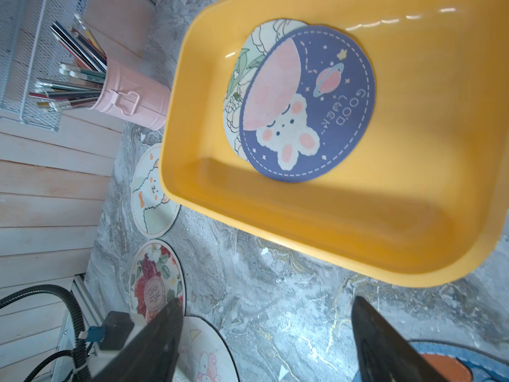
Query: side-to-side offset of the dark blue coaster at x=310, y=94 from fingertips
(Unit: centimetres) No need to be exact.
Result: Right 4 cm
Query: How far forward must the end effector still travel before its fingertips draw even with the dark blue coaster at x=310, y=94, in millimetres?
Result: 204 mm
